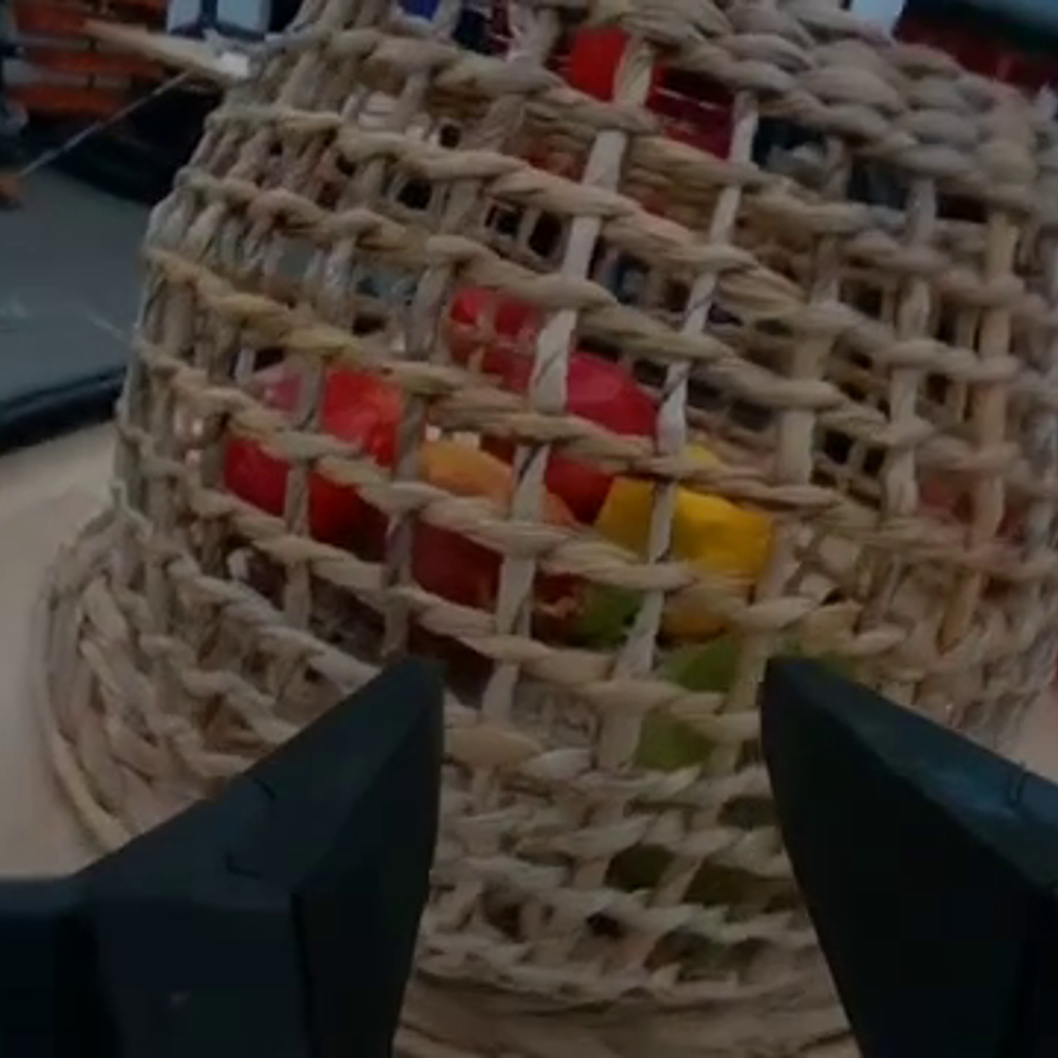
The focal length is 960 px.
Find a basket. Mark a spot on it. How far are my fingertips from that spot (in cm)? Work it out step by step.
Where the fingertips would meet: pixel (618, 704), depth ~ 11.0 cm
Basket: pixel (448, 251), depth ~ 19.9 cm
Ahead = object depth - fingertip depth = 19.9 - 11.0 = 8.9 cm
Right of the fingertips ~ -2.7 cm
Down from the fingertips ~ -7.9 cm
Distance = sqrt(ahead**2 + right**2 + down**2) = sqrt(8.9**2 + (-2.7)**2 + (-7.9)**2) = 12.2 cm
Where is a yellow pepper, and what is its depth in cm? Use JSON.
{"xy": [721, 533], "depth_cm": 20.5}
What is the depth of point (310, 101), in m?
0.233
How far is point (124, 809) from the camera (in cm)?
26.8
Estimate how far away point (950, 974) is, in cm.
7.1
